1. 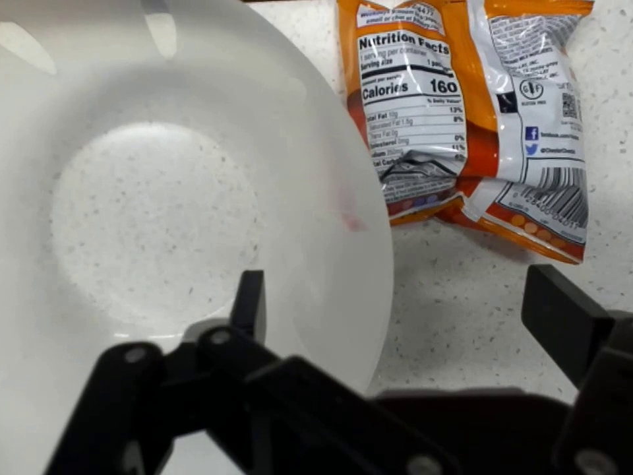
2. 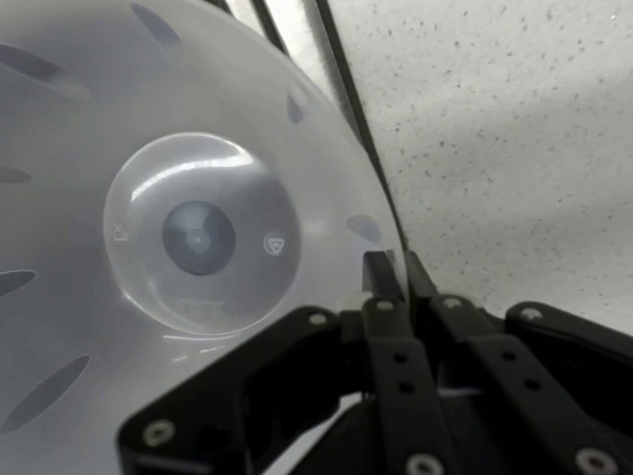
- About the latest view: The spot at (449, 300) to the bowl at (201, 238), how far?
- The vector from the spot at (449, 300) to the bowl at (201, 238) has a length of 14.9 cm.
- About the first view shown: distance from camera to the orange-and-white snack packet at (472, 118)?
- The distance between the lens and the orange-and-white snack packet at (472, 118) is 19.5 cm.
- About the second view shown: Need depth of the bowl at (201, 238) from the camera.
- The bowl at (201, 238) is at a depth of 24.6 cm.
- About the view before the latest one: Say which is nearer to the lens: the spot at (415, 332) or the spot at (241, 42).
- Comparing the spot at (415, 332) with the spot at (241, 42), the nearer to the camera is the spot at (241, 42).
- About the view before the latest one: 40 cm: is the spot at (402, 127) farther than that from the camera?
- no
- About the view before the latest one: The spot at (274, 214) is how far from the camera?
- The spot at (274, 214) appears at a camera distance of 23.6 cm.
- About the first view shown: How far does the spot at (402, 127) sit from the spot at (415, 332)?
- Going straight from the spot at (415, 332) to the spot at (402, 127) covers 11.8 cm.
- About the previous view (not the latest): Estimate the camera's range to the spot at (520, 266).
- Along the camera's viewing axis, the spot at (520, 266) is 25.7 cm out.
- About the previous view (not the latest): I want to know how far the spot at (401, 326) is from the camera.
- The spot at (401, 326) appears at a camera distance of 26.1 cm.
